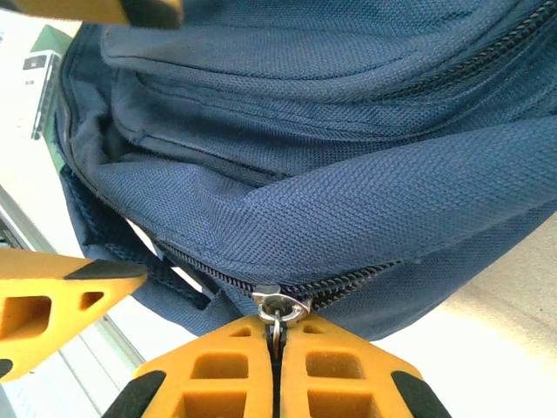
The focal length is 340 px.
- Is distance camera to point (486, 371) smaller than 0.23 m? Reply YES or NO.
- YES
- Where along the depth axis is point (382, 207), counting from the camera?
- 0.063 m
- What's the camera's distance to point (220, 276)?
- 0.083 m
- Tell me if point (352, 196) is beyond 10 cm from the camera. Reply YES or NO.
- NO
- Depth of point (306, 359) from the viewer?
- 0.069 m
